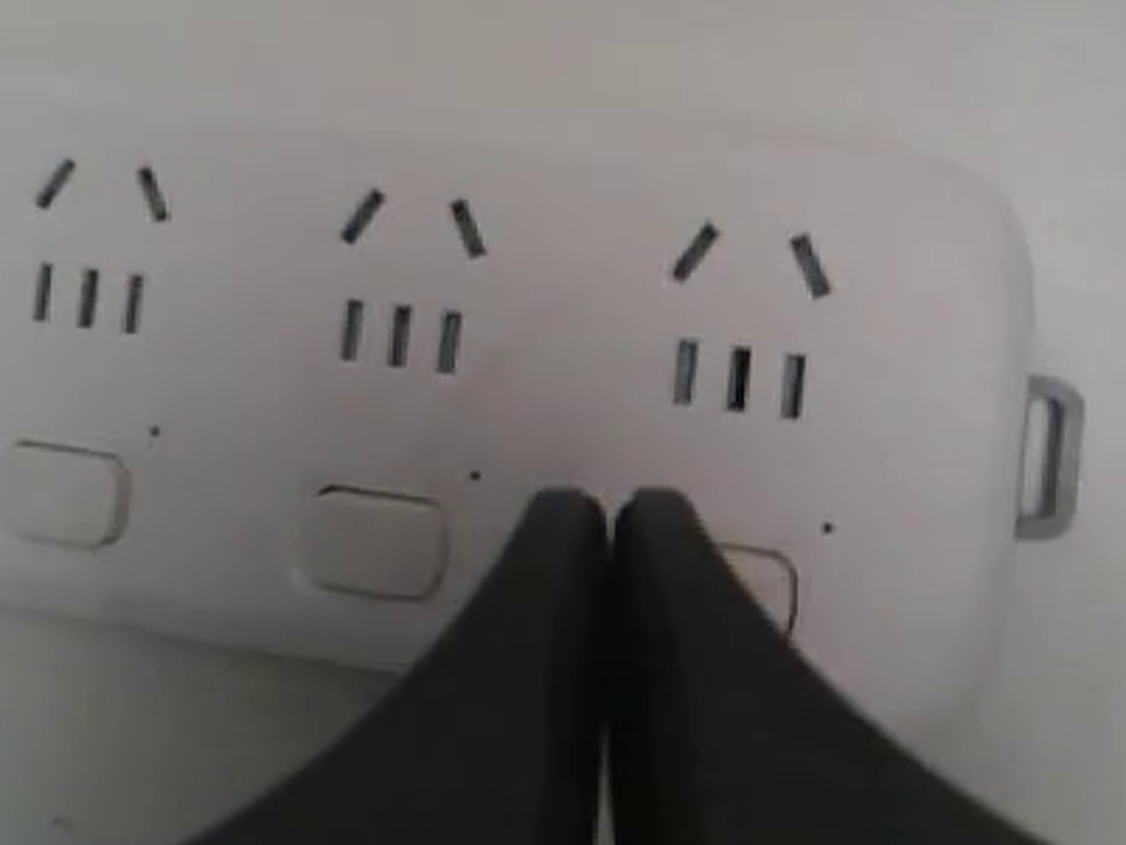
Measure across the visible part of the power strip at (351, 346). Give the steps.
Real span ≈ 6.0 cm
Edge pixels: (322, 657), (371, 142)
Span in the image = √((371 − 322)² + (657 − 142)²) = 517 px
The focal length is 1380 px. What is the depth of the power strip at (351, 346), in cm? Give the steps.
Distance from the camera = focal length × real span / span in the image = 1380 × 6.0 / 517 = 16.0 cm
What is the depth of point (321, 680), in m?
0.181
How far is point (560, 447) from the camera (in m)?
0.155
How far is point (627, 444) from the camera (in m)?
0.154
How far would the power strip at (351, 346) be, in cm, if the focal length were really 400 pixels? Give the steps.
Distance from the camera = focal length × real span / span in the image = 400 × 6.0 / 517 = 4.6 cm
